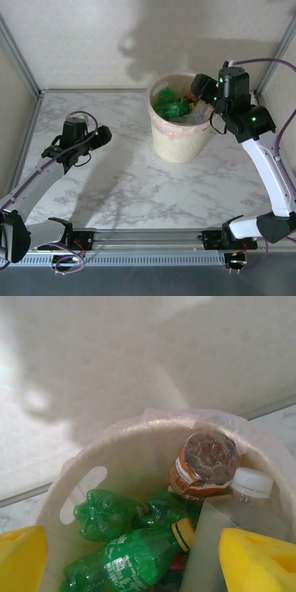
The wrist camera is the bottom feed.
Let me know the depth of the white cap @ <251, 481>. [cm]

~21.1 cm

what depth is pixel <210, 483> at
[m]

~0.226 m

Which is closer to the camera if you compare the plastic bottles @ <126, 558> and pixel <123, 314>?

the plastic bottles @ <126, 558>

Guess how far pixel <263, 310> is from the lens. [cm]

~43.0 cm

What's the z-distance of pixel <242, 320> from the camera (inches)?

~17.2 in

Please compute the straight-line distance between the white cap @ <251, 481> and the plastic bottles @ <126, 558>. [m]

~0.139 m

